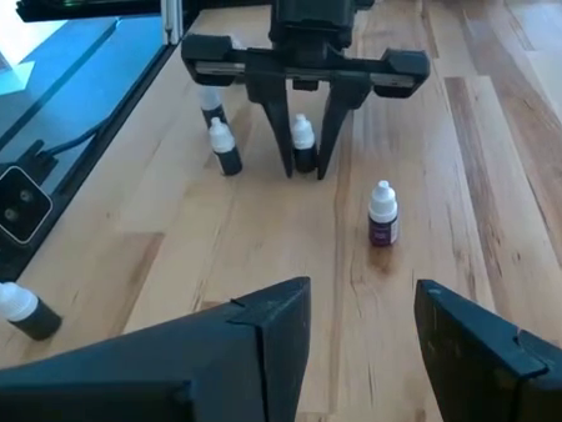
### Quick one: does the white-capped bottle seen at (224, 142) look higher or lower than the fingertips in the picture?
higher

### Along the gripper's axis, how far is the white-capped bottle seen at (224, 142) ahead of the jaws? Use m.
0.219 metres

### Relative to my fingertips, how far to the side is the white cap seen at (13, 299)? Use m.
0.185 metres to the left

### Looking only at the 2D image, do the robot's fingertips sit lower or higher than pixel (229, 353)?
higher

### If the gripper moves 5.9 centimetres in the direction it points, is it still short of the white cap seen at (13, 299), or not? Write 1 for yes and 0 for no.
1

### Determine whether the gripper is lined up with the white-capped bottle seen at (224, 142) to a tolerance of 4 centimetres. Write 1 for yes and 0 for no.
0

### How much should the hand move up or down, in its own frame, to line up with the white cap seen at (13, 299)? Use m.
0.059 metres down

